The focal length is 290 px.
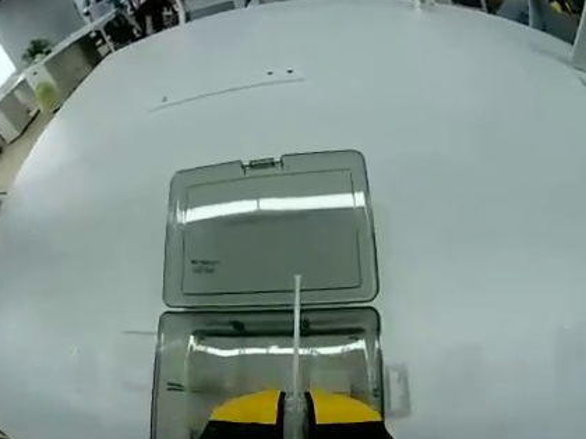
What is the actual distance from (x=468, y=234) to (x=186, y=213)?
0.869ft

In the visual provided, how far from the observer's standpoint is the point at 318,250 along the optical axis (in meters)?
0.22

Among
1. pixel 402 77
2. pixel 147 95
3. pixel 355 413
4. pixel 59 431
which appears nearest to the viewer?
pixel 355 413

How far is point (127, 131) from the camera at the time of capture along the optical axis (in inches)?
17.86

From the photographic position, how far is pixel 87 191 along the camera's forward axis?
15.10 inches

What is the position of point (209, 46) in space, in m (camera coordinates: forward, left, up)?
(0.618, 0.198, 0.437)

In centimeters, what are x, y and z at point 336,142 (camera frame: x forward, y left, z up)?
(34.5, -5.3, 9.4)

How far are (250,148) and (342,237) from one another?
0.652 ft

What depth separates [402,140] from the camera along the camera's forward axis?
33.7 centimetres

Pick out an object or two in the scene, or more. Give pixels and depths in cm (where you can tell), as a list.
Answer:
- clear box [265,360]
- tray [193,367]: 22.0 cm
- thin divider [296,339]
- worktop [514,199]: 27.0 cm

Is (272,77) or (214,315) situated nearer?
(214,315)

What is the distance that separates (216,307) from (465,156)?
12.73 inches

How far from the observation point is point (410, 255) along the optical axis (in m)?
0.25

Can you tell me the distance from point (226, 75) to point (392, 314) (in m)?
0.49

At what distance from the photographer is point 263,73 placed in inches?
18.79

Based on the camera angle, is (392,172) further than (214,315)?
Yes

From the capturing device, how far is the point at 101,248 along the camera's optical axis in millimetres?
312

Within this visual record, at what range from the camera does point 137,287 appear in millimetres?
273
